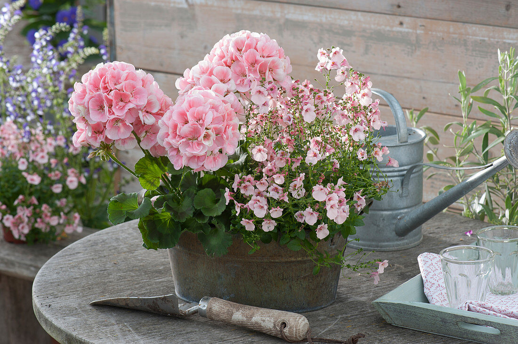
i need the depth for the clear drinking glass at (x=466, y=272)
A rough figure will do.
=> 4 feet
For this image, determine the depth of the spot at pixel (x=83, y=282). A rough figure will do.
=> 5 feet
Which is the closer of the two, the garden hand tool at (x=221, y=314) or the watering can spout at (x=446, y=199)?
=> The garden hand tool
